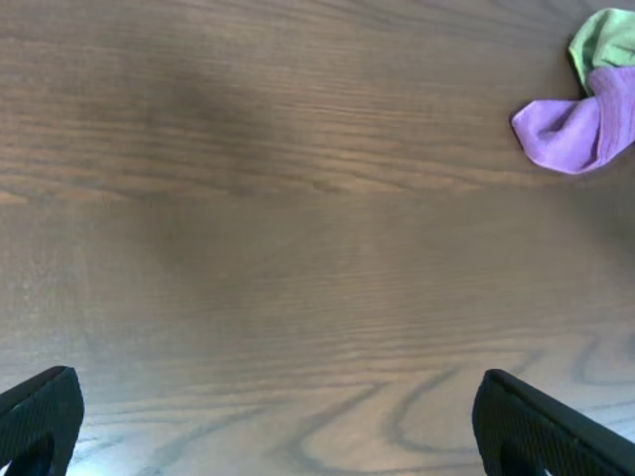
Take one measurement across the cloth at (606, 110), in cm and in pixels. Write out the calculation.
Physical span ≈ 11.0 cm
Edges: (599, 69), (615, 155)
Span in the image = √((615 − 599)² + (155 − 69)²) = 87 px
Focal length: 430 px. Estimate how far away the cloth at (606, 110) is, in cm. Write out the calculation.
Depth = focal length × physical span ÷ span in the image = 430 × 11.0 ÷ 87 = 54.4 cm
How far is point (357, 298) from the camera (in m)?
0.40
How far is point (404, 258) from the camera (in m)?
0.43
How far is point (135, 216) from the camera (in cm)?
35.4
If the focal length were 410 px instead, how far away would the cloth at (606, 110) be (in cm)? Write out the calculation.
Depth = focal length × physical span ÷ span in the image = 410 × 11.0 ÷ 87 = 51.8 cm
